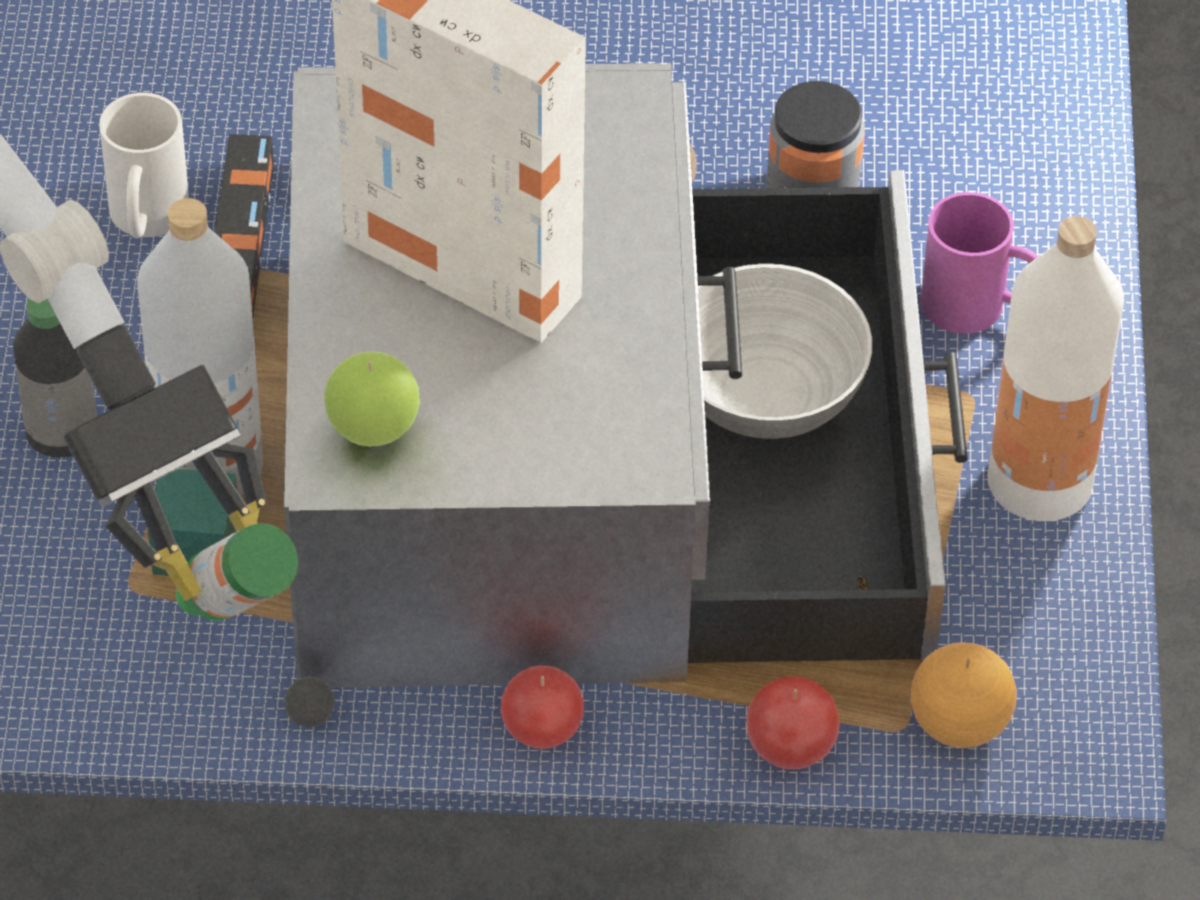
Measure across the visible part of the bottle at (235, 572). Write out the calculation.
Physical span ~ 5.3 cm
Opposite edges: (219, 541), (252, 606)
Span in pixels = sqrt((252 - 219)**2 + (606 - 541)**2) = 73 px
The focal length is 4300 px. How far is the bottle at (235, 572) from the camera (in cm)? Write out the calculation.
Distance from the camera = focal length * physical span / span in pixels = 4300 * 5.3 / 73 = 312.2 cm
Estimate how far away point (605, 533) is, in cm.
328.2
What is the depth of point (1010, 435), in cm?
348.4
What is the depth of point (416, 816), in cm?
437.1
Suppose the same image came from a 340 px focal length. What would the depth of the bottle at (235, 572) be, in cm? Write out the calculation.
Distance from the camera = focal length * physical span / span in pixels = 340 * 5.3 / 73 = 24.7 cm
